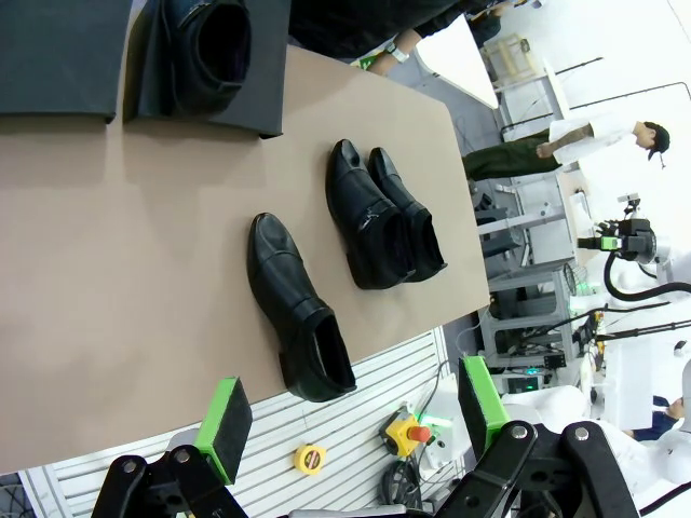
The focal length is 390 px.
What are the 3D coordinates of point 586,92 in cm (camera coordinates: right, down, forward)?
(242.3, -175.5, 318.2)

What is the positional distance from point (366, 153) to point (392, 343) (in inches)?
14.72

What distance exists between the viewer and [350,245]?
663mm

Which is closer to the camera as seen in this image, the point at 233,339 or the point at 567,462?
the point at 567,462

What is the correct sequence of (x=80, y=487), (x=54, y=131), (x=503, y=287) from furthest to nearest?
(x=503, y=287) > (x=80, y=487) > (x=54, y=131)

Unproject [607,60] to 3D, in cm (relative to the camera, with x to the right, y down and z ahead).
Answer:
(261.5, -206.0, 294.2)

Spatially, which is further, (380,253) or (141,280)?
(380,253)

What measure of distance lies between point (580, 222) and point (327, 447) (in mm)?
2234

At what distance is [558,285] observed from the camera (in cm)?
231.5

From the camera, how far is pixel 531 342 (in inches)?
102.65

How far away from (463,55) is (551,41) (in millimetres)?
3097

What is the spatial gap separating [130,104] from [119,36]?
0.348 ft

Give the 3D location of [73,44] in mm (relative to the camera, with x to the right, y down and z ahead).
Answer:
(-301, -243, 306)

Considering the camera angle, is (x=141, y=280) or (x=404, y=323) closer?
(x=141, y=280)

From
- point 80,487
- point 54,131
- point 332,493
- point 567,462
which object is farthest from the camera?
point 332,493

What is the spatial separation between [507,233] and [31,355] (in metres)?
2.91

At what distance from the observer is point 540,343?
2.57m

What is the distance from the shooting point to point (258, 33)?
48.0 centimetres

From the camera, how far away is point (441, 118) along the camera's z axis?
103.2 cm

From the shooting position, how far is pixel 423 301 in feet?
2.69

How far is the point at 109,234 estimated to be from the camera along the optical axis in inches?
15.80

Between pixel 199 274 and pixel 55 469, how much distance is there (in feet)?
1.21

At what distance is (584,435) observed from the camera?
8.7 centimetres
